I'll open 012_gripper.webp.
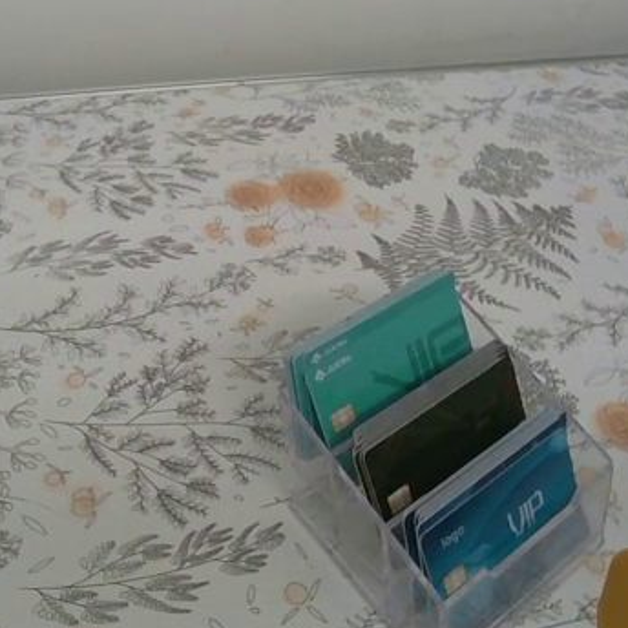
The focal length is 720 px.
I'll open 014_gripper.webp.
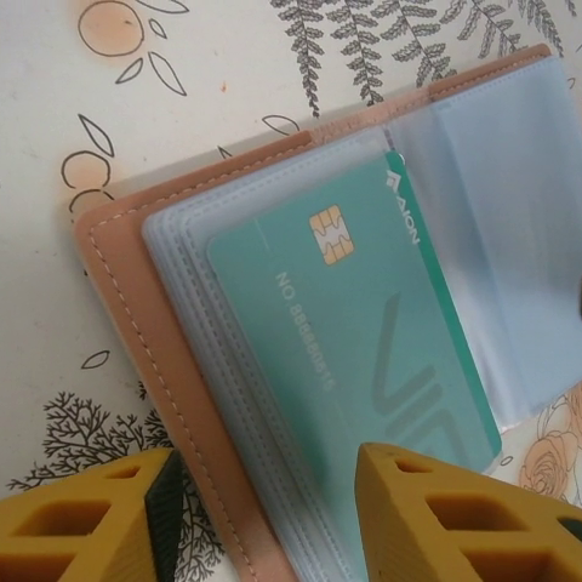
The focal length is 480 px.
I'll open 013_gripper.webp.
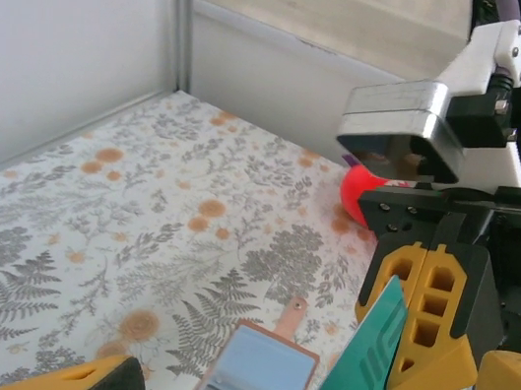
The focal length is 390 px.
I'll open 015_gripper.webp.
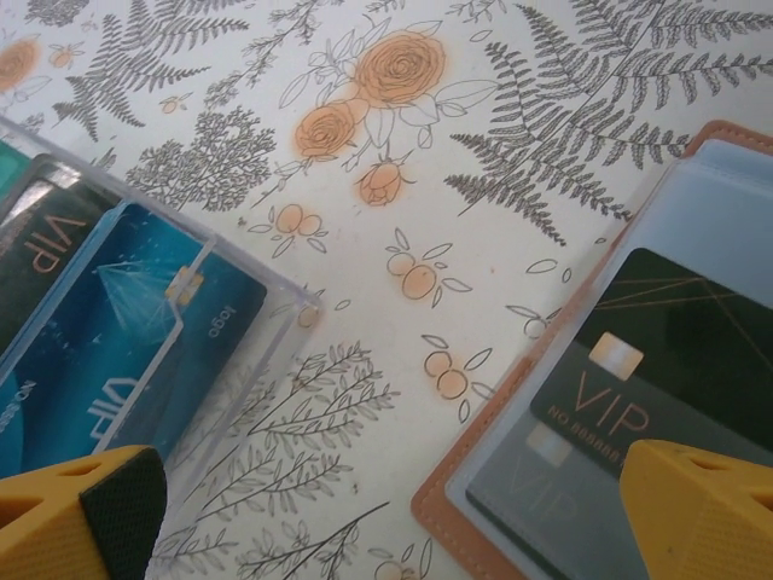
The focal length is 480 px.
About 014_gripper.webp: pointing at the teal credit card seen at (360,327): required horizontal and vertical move Jog 2.1 cm to the right and 1.9 cm up.
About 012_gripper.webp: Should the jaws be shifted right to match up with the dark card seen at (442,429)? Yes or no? yes
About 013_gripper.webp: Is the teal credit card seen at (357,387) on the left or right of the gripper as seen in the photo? Right for the teal credit card seen at (357,387).
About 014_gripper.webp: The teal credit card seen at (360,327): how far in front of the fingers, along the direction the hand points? About 2.3 cm, forward only.
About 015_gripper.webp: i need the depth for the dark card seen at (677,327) 12.9 cm from the camera.
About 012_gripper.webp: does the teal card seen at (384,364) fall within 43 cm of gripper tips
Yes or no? yes
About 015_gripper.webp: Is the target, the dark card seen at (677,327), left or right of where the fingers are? Going by the photo, right.
